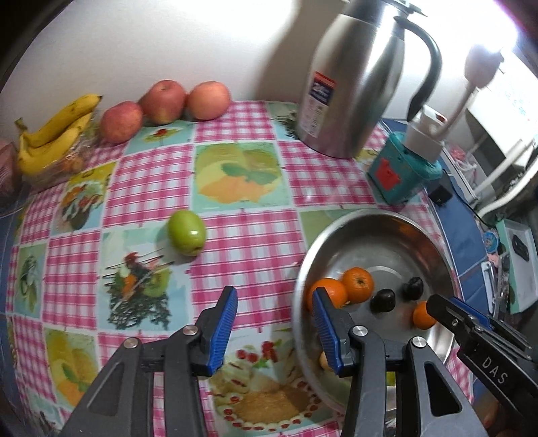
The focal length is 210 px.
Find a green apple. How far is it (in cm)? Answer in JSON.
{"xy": [186, 233], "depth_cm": 17.6}
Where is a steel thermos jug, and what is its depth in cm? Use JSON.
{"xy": [356, 81], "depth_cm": 18.0}
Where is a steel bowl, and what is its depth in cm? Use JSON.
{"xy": [434, 242], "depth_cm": 21.3}
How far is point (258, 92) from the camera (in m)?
0.323
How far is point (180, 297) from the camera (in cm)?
18.3
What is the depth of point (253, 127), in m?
0.294
